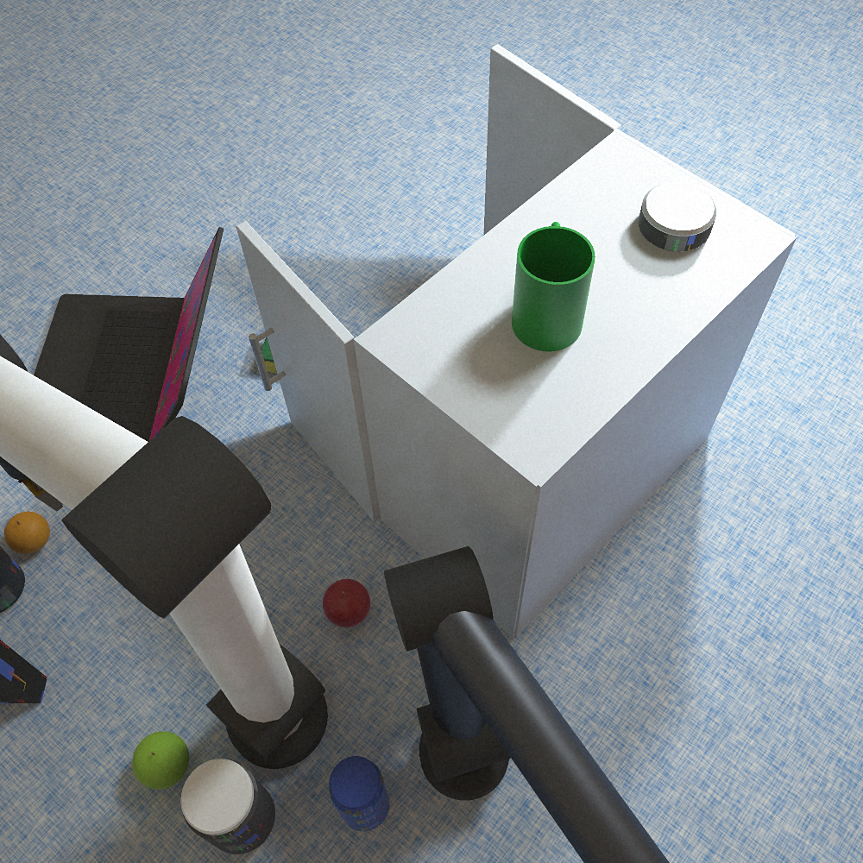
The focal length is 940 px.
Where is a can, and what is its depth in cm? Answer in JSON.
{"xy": [677, 217], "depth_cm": 106.9}
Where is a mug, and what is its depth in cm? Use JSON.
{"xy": [550, 303], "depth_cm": 94.8}
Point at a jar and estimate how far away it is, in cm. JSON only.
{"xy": [359, 793], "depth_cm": 107.2}
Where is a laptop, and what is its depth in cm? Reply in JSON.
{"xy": [128, 351], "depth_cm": 157.5}
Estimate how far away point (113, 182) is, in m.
1.801
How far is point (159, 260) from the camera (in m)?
1.696
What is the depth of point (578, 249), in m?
0.972
